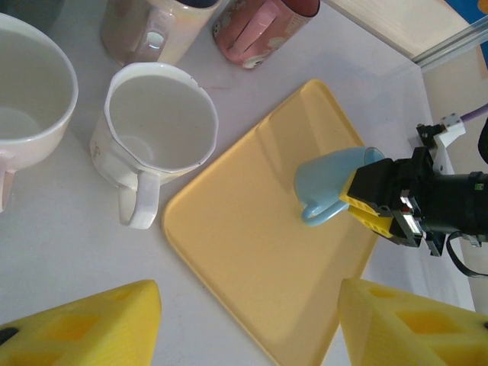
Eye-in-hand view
Scanning the photo from the right edge inward, does the white mugs show up earlier than the blue mug?
no

If the white mugs were nudged slightly to the left from the camera's view, would the white mugs and the blue mug end up further apart or closer together?
further apart

